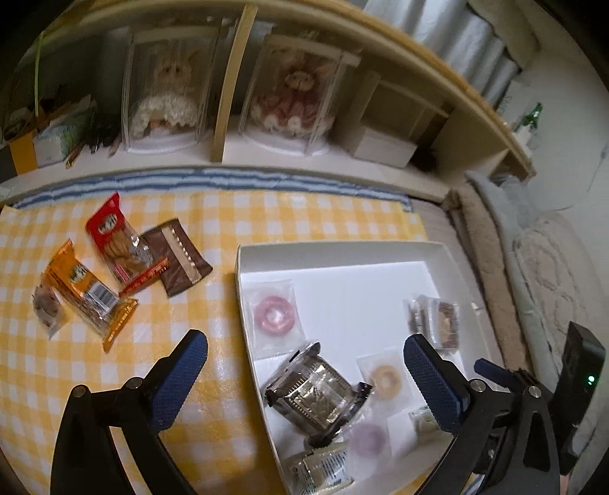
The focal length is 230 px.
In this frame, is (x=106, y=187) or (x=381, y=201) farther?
(x=381, y=201)

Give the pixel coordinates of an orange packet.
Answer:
(82,289)

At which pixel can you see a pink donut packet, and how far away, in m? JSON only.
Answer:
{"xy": [273, 314], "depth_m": 0.248}

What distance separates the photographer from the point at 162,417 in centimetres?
6.5

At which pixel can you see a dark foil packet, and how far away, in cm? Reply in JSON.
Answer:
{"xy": [318, 392], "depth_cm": 19.0}

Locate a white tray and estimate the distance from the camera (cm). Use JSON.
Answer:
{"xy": [343, 246], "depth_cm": 27.4}

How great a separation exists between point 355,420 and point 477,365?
153mm

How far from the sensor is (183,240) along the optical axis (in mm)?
240

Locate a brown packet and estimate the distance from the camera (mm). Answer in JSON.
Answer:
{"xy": [177, 263], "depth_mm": 227}

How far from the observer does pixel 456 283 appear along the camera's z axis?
1.083 ft

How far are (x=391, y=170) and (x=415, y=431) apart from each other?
0.523m

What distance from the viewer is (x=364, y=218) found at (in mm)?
363

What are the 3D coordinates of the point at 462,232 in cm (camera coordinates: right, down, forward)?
(39.3, -8.8, 51.6)

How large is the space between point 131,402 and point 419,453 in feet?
0.990

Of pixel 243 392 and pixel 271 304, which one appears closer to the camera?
pixel 243 392

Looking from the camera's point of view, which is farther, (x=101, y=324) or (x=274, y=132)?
(x=274, y=132)

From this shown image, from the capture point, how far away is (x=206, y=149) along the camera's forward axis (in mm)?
347

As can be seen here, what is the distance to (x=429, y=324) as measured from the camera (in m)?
0.274

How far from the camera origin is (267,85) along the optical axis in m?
0.356

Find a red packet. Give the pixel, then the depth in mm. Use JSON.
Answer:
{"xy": [114, 244], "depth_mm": 193}

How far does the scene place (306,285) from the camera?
0.914 ft

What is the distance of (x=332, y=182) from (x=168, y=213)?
10.27 inches

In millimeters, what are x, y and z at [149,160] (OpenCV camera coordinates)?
(-235, -163, 296)
